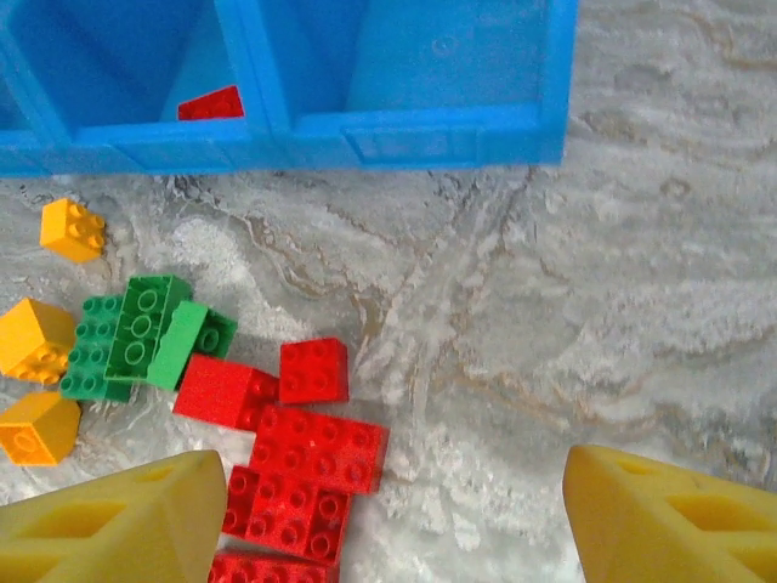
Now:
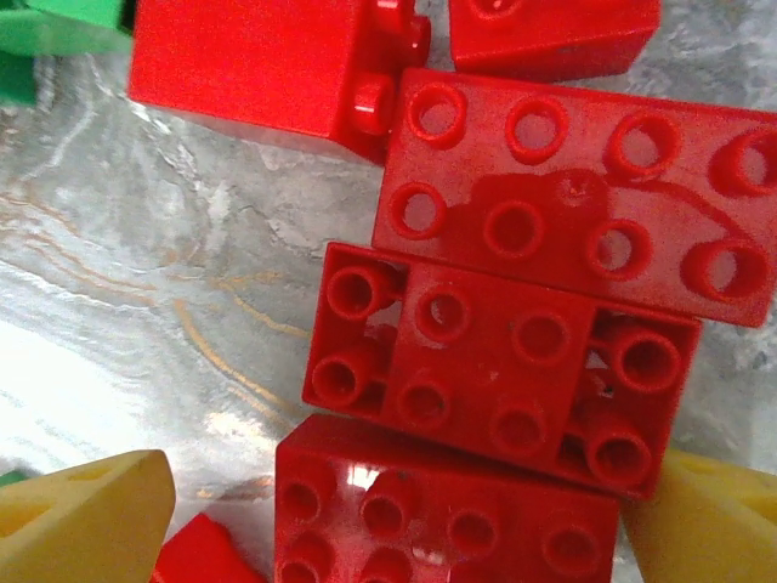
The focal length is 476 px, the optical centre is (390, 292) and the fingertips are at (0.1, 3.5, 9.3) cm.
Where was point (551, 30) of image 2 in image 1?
[308, 395]
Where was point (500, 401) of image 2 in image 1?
[282, 525]
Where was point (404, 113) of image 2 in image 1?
[261, 420]
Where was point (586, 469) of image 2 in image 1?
[312, 553]
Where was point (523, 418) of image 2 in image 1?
[291, 533]
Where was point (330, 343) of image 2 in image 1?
[229, 503]
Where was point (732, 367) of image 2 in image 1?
[386, 517]
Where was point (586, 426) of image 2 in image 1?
[313, 534]
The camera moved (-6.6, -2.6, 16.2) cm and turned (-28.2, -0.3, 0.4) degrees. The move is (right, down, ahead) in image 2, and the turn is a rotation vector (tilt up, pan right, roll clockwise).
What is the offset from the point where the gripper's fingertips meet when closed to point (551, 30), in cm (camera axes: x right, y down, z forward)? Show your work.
Same point in image 1: (308, 395)
Lens distortion: small
With the camera's turn undone = (308, 395) rotated by (28.2, 0.3, -0.4) degrees = (309, 156)
Shift in x = 309 - 551 = -242 px
Pixels from centre = 309 - 390 = -81 px
Depth = (focal length * move right - pixels from centre * move ahead) / shift = (476 * (-6.6) - (-81) * 16.2) / (-242) = (-3141.6 - (-1312.2)) / (-242) = -1829.4 / (-242) = 7.6 cm
Right of the camera = (x - centre x) * depth / focal length = (551 - 390) * 7.6 / 476 = 2.6 cm
Down from the camera = (y - centre y) * depth / focal length = (30 - 292) * 7.6 / 476 = -4.2 cm
Offset = (right, down, depth) - fingertips = (2.6, -4.2, 7.6) - (0.1, 3.5, 9.3) = (2.5, -7.7, -1.7) cm
Would the fingertips close on that exact spot? no
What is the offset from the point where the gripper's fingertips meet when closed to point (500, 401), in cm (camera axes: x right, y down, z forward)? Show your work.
Same point in image 1: (282, 525)
Lens distortion: small
With the camera's turn undone = (282, 525) rotated by (28.2, 0.3, -0.4) degrees = (296, 275)
Shift in x = 296 - 500 = -204 px
Pixels from centre = 296 - 390 = -94 px
Depth = (focal length * move right - pixels from centre * move ahead) / shift = (476 * (-6.6) - (-94) * 16.2) / (-204) = (-3141.6 - (-1522.8)) / (-204) = -1618.8 / (-204) = 7.9 cm
Right of the camera = (x - centre x) * depth / focal length = (500 - 390) * 7.9 / 476 = 1.8 cm
Down from the camera = (y - centre y) * depth / focal length = (401 - 292) * 7.9 / 476 = 1.8 cm
Offset = (right, down, depth) - fingertips = (1.8, 1.8, 7.9) - (0.1, 3.5, 9.3) = (1.7, -1.7, -1.4) cm
Would the fingertips close on that exact spot? no
